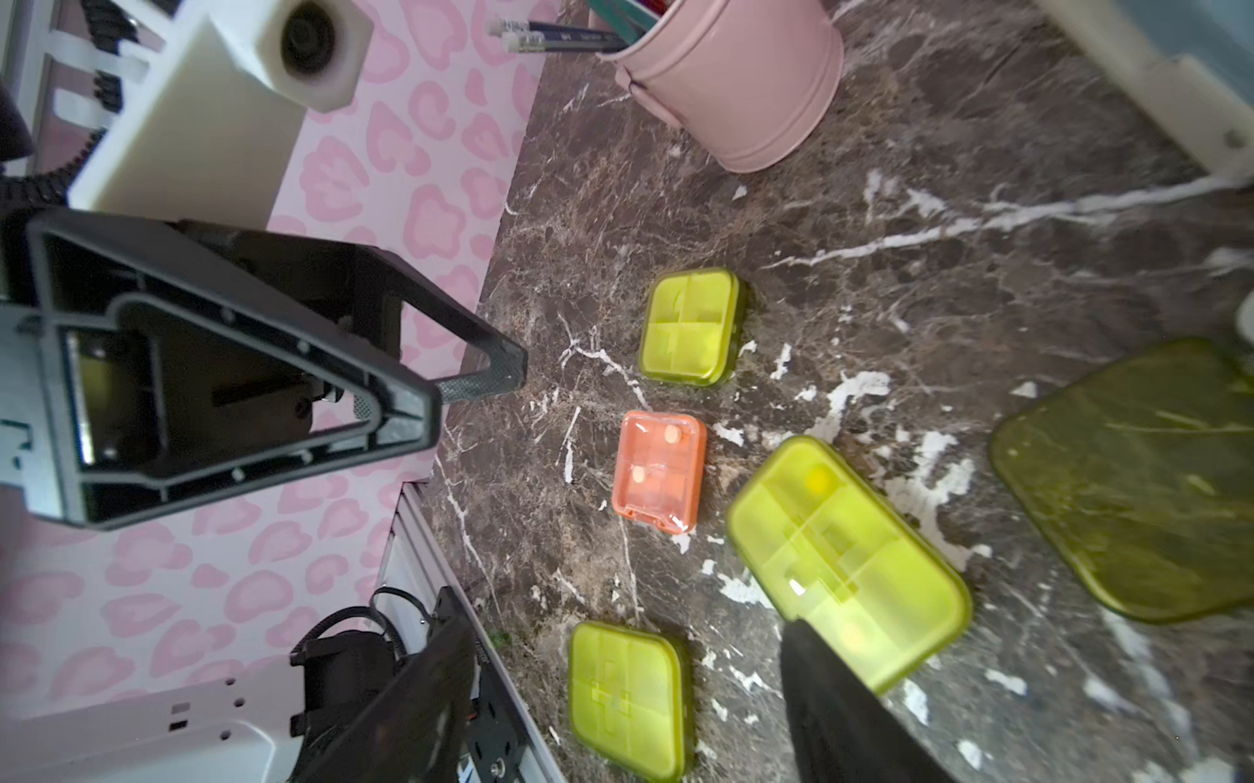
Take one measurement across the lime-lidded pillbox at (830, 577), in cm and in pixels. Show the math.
Actual span ≈ 6.7 cm
Edge pixels: (787, 619), (897, 514)
Span in pixels = √((897 - 787)² + (619 - 514)²) = 152 px
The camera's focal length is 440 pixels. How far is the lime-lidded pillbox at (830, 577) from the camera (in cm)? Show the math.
Distance = focal length · actual span / span in pixels = 440 · 6.7 / 152 = 19.4 cm
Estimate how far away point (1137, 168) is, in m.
0.162
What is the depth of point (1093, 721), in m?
0.149
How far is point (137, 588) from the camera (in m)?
0.509
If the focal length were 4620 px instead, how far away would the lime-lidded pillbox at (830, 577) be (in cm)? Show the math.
Distance = focal length · actual span / span in pixels = 4620 · 6.7 / 152 = 203.6 cm
